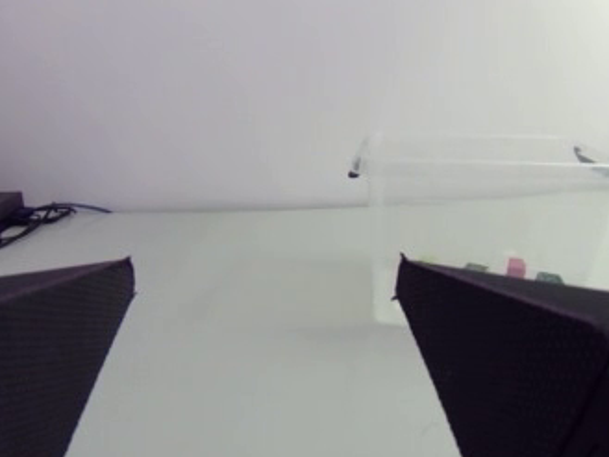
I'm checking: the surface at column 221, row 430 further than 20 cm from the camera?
yes

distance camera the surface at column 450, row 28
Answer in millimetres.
722 mm from the camera.

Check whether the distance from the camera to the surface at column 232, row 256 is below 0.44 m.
no

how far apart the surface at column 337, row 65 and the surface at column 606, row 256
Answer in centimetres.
57.8 cm or so.

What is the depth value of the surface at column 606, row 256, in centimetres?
It's about 53.3 cm away.

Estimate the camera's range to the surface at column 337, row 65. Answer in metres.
The camera is 0.731 m from the surface at column 337, row 65.

